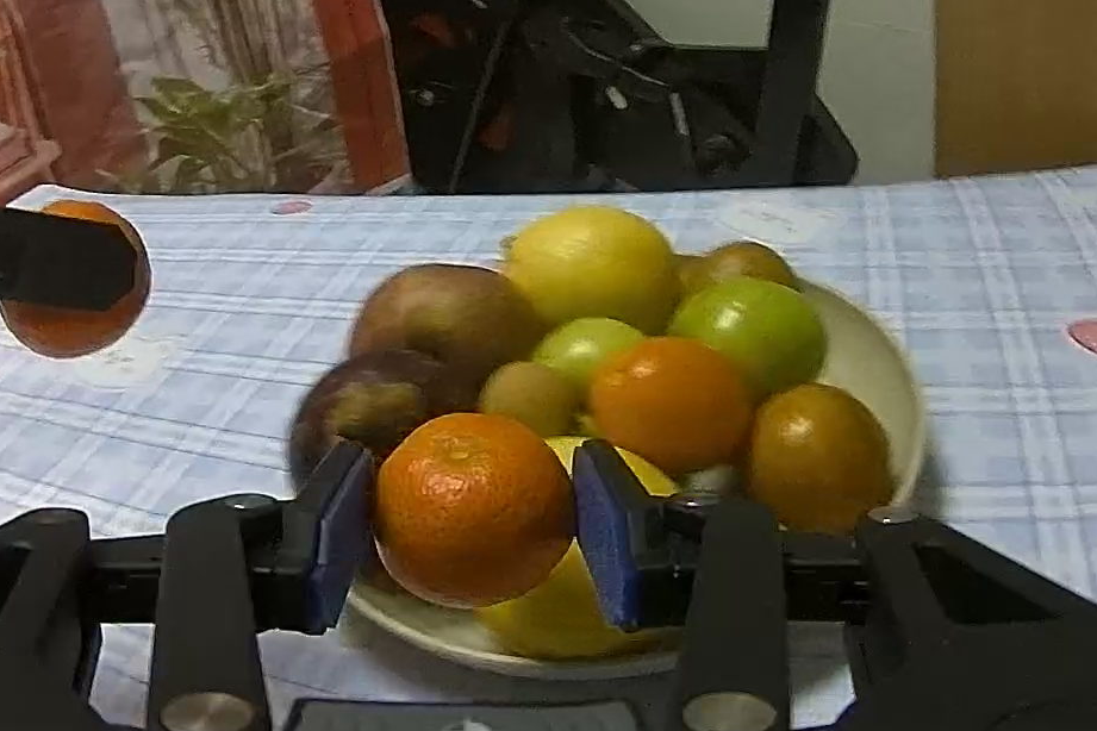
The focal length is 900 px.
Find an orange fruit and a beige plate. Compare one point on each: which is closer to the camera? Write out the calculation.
Orange fruit: pixel (475, 517), depth ≈ 12.2 cm
Beige plate: pixel (866, 361), depth ≈ 26.1 cm
Depths: 12.2 < 26.1
Answer: orange fruit
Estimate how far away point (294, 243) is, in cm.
48.2
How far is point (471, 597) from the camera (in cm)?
12.5
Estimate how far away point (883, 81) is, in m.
1.095
